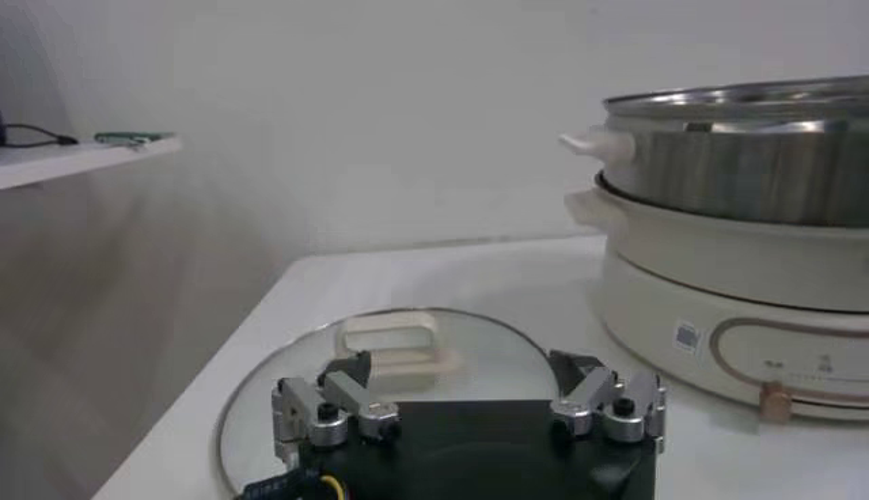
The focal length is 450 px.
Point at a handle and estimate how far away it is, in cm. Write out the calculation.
Location: (607, 144)
Edge pixels: (561, 135), (634, 152)
Size in pixels = sqrt((634 - 561)^2 + (152 - 135)^2) = 75 px
Real size ≈ 6.4 cm
Distance = focal length * real size / size in pixels = 450 * 6.4 / 75 = 38.4 cm
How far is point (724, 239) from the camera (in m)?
0.298
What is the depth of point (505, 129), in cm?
66.0
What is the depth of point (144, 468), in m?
0.326
